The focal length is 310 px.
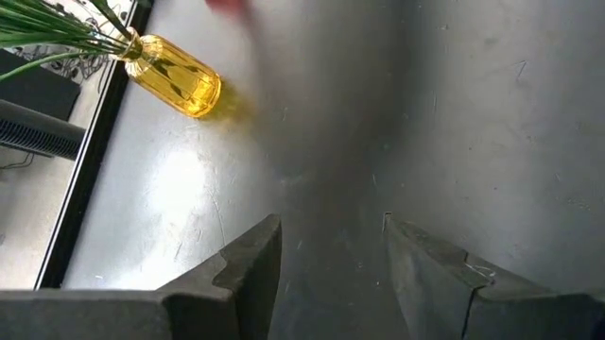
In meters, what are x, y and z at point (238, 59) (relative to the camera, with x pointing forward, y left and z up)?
(0.375, 0.082, 0.140)

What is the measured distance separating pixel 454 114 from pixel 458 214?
0.080m

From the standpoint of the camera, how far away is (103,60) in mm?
2319

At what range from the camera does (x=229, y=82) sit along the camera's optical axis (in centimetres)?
37.3

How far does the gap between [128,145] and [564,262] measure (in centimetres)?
49.5

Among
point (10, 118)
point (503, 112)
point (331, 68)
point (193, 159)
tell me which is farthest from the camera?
point (10, 118)

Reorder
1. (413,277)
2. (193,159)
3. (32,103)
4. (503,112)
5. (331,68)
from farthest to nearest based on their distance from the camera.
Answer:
(32,103) > (193,159) > (331,68) > (503,112) > (413,277)

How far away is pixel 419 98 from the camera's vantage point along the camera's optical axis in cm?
26.0

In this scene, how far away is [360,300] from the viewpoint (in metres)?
0.241

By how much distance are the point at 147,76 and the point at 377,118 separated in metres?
0.235

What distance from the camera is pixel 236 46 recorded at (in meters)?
0.383

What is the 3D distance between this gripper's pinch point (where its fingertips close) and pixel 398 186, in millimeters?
155

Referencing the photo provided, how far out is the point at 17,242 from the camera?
7.154 feet

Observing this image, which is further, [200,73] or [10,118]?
[10,118]

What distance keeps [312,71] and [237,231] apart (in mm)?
183

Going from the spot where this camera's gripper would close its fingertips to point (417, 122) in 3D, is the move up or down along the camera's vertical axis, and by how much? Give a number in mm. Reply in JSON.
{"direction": "up", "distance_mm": 62}

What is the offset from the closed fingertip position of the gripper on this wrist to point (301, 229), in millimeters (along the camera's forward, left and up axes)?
(170, 14, -32)

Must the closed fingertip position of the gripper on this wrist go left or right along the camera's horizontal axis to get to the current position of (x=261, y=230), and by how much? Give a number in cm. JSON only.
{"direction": "left", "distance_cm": 2.3}

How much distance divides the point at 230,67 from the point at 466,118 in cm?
27.5

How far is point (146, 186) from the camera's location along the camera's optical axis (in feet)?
1.292

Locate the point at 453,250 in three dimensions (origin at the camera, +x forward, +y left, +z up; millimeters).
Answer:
(75, -37, -19)

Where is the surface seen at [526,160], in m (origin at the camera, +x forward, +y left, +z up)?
(0.215, -0.156, 0.009)

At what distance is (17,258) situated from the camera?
2.124 meters

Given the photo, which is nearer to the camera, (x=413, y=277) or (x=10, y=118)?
(x=413, y=277)

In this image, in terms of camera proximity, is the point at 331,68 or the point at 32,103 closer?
the point at 331,68

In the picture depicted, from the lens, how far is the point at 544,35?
229 mm

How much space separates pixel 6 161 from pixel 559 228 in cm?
356.5
